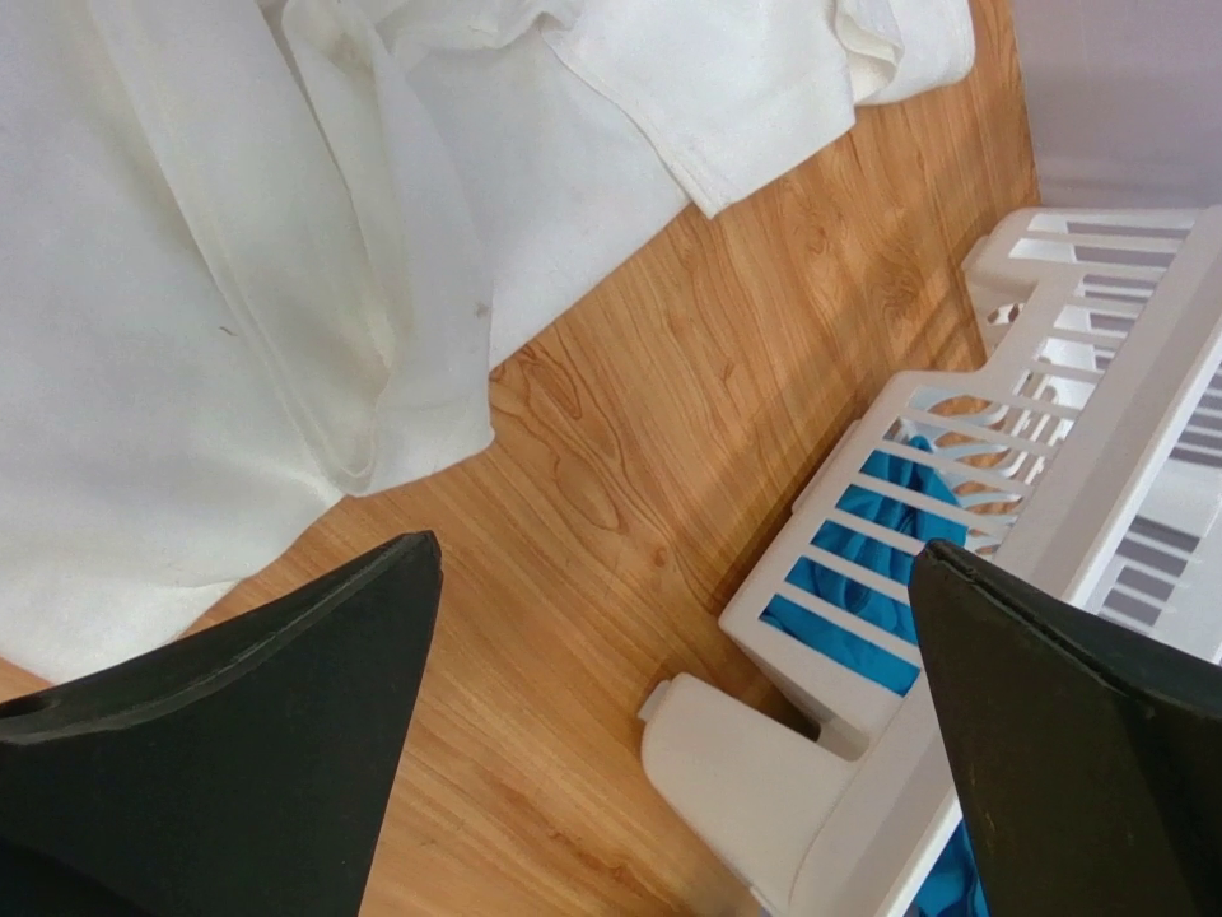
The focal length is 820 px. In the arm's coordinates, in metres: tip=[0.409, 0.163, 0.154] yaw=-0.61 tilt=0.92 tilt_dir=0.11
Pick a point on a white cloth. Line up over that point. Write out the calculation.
White cloth: at (242, 218)
Going straight down, the gripper lands at: (450, 453)
Offset right in the image ≈ -0.034 m
Offset up in the image ≈ 0.057 m
Image right, in the arm's axes = (cos(yaw), sin(yaw)) = (cos(-0.61), sin(-0.61)) = (0.820, -0.573)
Image up, in the arm's axes = (-sin(yaw), cos(yaw)) = (0.573, 0.820)
Move = offset right × image right + offset up × image up = -0.034 × (0.820, -0.573) + 0.057 × (0.573, 0.820) = (0.005, 0.066) m
Target = tip + move = (0.409, 0.163) + (0.005, 0.066) = (0.414, 0.229) m
Distance to move = √(0.005² + 0.066²) = 0.066 m
Already lined up (within 0.02 m)? 0.066 ≥ 0.02, so no
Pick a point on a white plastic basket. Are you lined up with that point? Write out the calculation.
White plastic basket: at (1119, 437)
Going straight down, the gripper lands at: (450, 453)
Offset right in the image ≈ 0.234 m
Offset up in the image ≈ -0.031 m
Image right, in the arm's axes = (cos(yaw), sin(yaw)) = (cos(-0.61), sin(-0.61)) = (0.820, -0.573)
Image up, in the arm's axes = (-sin(yaw), cos(yaw)) = (0.573, 0.820)
Move = offset right × image right + offset up × image up = 0.234 × (0.820, -0.573) + (-0.031) × (0.573, 0.820) = (0.174, -0.160) m
Target = tip + move = (0.409, 0.163) + (0.174, -0.160) = (0.583, 0.003) m
Distance to move = √(0.174² + (-0.160)²) = 0.236 m
Lined up (within 0.02 m)? 0.236 ≥ 0.02, so no
